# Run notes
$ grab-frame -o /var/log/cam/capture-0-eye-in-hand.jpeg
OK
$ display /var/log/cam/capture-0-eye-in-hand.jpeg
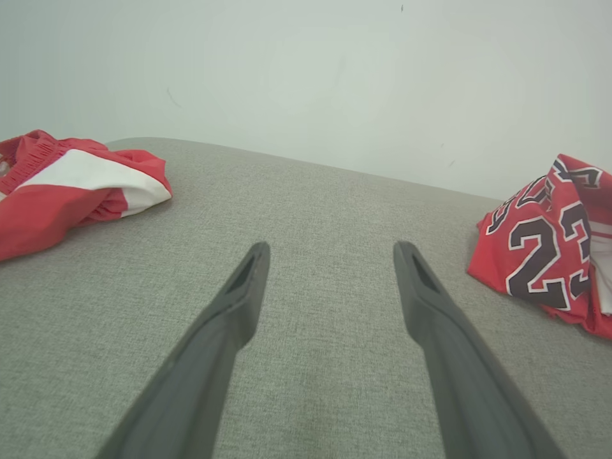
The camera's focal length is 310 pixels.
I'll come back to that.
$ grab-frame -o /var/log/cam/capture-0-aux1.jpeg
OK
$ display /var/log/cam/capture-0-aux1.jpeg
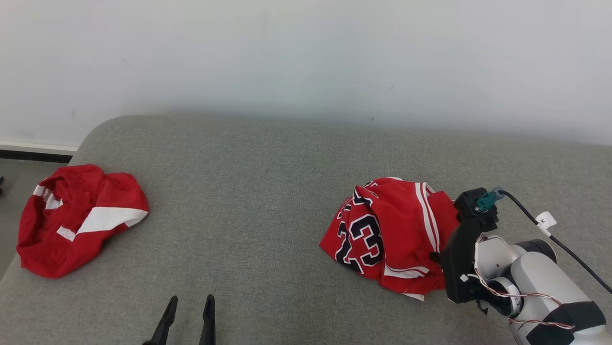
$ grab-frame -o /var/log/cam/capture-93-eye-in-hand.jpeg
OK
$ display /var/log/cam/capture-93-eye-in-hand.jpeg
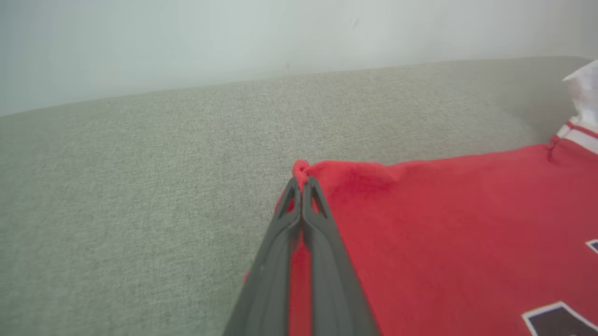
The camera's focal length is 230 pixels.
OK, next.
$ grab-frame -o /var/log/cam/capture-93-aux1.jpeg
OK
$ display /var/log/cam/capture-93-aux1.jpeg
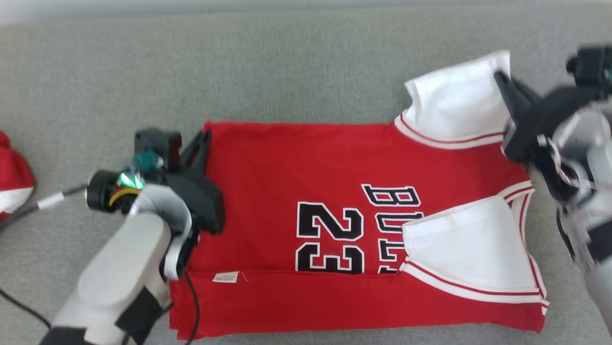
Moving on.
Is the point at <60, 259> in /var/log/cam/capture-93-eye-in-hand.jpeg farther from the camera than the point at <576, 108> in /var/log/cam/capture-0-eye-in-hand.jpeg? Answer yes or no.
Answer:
no
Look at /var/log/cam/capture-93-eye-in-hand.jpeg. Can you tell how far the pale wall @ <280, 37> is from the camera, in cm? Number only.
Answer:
36.0
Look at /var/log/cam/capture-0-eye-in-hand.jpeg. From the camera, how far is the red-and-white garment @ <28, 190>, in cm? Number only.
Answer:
22.3
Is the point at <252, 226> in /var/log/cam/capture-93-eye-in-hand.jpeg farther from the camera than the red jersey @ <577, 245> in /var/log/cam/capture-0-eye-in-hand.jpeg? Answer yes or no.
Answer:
no
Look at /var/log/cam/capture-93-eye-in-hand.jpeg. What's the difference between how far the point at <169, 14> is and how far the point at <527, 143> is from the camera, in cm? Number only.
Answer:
10.9
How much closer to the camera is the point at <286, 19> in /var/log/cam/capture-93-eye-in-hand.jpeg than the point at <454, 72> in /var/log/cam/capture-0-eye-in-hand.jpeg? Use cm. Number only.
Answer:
20.7
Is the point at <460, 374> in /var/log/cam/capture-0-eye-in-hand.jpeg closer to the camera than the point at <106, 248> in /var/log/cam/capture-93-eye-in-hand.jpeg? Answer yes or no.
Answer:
yes
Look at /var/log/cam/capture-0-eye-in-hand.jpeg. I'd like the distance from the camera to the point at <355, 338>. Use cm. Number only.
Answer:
20.7
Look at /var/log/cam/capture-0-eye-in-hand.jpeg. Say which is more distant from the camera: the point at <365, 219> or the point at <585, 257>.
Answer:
point at <365, 219>
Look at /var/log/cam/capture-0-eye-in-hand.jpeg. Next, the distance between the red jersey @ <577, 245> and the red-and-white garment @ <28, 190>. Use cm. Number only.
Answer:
41.2
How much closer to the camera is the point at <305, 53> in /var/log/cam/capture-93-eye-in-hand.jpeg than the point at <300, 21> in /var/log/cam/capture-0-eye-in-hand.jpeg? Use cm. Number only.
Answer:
15.0
